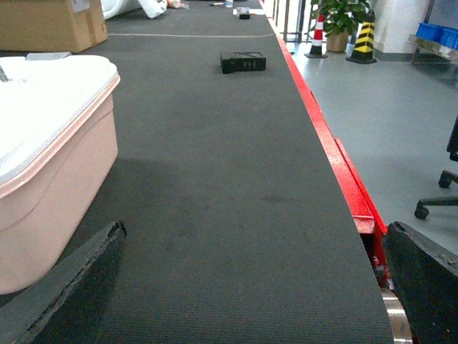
Question: How far should the hand move laterally to line up with the box near (33,167) (centimetres)?
Answer: left 16.7 cm

Question: Please tell me the depth of the box near (33,167) as seen from the camera. Give it in centimetres.
Answer: around 26.0 cm

